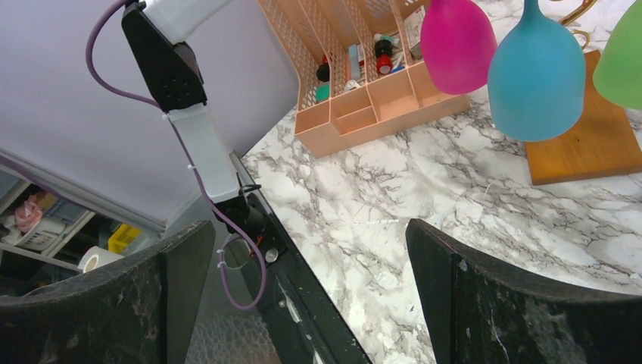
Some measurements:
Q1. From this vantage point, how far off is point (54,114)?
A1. From the lens, point (54,114) is about 654 mm away.

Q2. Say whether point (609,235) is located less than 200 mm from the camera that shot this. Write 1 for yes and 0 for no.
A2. 0

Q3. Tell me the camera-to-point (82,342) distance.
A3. Point (82,342) is at a depth of 68 mm.

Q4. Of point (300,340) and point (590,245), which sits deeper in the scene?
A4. Between point (300,340) and point (590,245), the more distant from the lens is point (300,340).

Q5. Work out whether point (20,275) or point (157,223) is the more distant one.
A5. Comparing how far point (20,275) and point (157,223) are from the camera, the farther is point (20,275).

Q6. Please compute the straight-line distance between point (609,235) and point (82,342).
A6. From point (609,235) to point (82,342) it is 519 mm.

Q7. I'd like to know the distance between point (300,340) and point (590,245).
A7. Going straight from point (300,340) to point (590,245) covers 430 mm.

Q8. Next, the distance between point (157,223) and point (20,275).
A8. The real-world distance between point (157,223) and point (20,275) is approximately 2431 mm.

